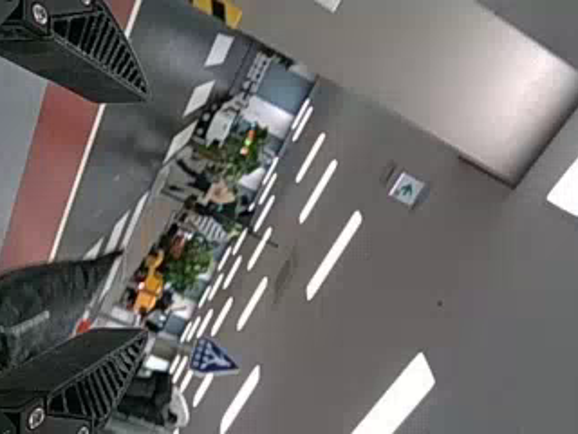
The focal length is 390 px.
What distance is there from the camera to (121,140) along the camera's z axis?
358.7 centimetres

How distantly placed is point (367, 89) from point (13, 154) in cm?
197.4

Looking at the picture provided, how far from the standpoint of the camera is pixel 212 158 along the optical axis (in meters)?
7.558

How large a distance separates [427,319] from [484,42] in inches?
66.32

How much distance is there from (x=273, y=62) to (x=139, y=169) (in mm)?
4351

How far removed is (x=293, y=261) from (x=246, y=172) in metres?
3.058

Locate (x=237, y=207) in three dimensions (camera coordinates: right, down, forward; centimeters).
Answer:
(-104.9, -20.4, 802.3)

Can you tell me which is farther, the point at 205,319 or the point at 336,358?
the point at 205,319

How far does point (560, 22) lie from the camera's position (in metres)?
2.589

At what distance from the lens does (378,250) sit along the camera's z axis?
3.557 metres

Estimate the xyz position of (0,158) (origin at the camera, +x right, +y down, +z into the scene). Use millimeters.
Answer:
(-1519, -310, 2059)

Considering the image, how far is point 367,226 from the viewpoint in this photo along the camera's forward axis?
3.965 m

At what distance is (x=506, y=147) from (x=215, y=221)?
6.309 meters

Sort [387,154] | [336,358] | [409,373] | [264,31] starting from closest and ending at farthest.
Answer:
[264,31] < [409,373] < [336,358] < [387,154]

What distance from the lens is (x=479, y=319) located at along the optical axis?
215.6cm

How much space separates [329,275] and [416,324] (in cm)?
169.2

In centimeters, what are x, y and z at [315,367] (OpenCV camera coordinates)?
(24.9, 143.5, 371.2)

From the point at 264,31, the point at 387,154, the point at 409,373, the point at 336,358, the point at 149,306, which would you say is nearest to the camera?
the point at 264,31

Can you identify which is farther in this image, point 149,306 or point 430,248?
point 149,306

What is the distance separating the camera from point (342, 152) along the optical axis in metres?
5.678

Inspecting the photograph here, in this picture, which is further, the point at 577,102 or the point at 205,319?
the point at 205,319

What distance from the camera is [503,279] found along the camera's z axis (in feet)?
6.960

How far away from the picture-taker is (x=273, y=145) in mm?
8237
